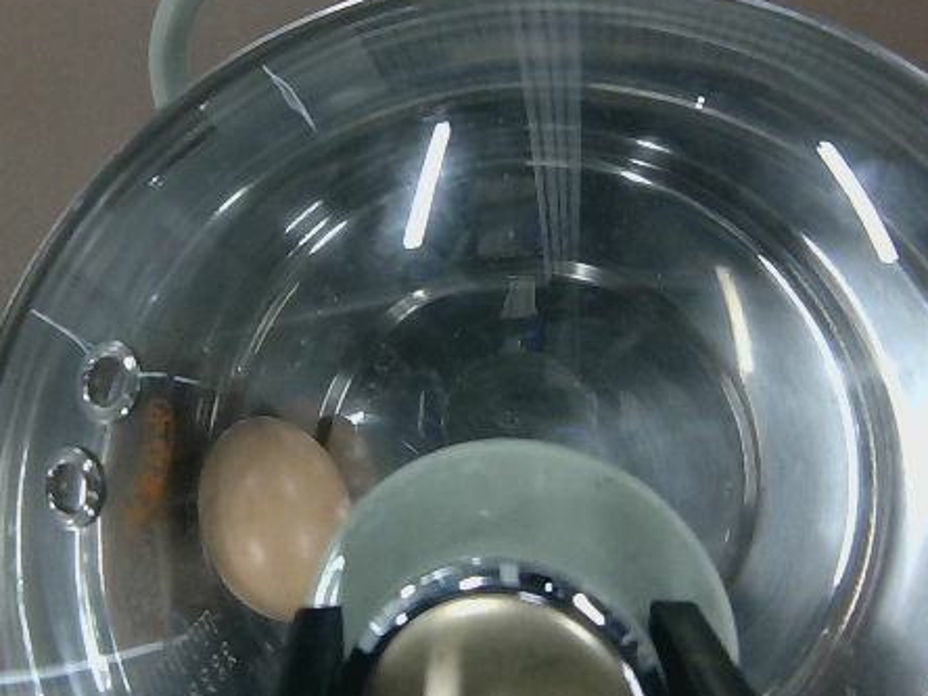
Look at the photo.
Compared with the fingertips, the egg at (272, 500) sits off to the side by 53mm left.
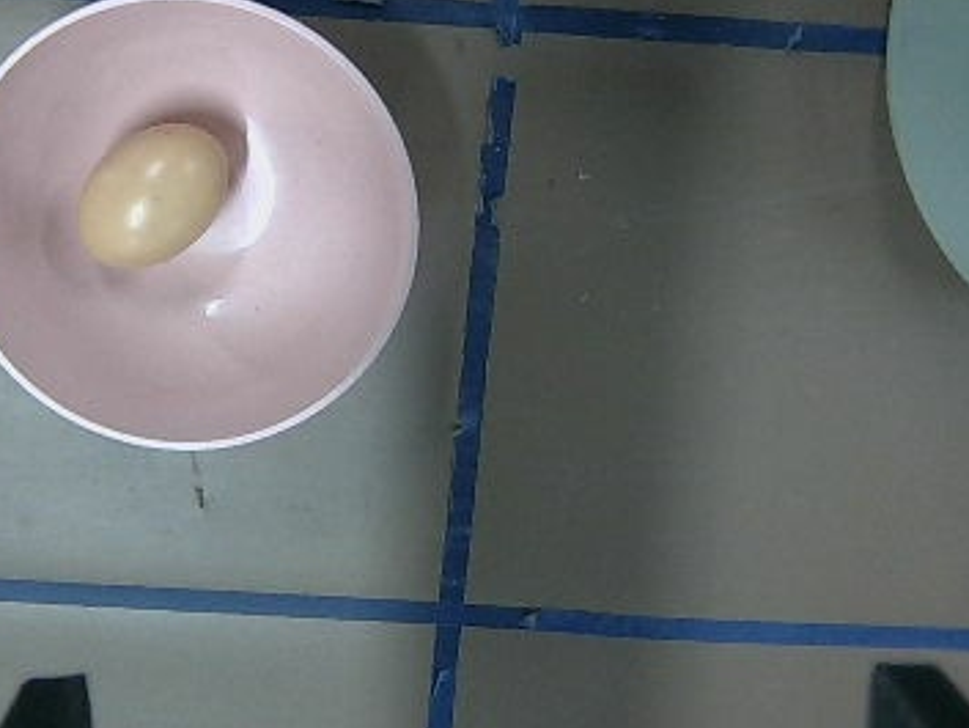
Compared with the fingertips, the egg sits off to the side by 87mm left.
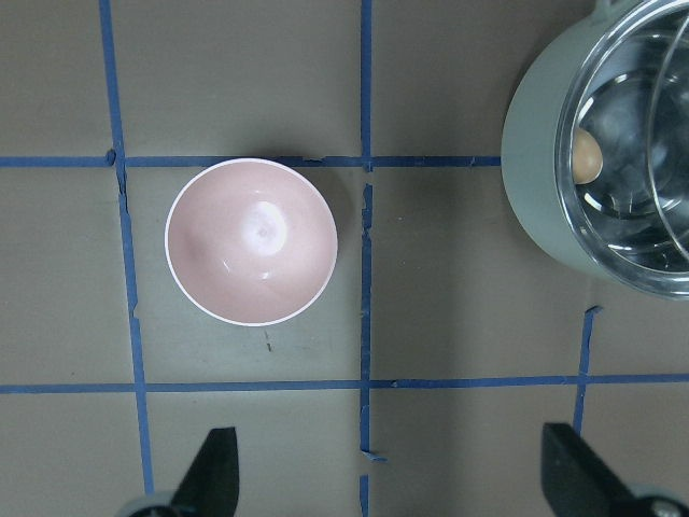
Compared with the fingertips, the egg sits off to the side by 194mm right.
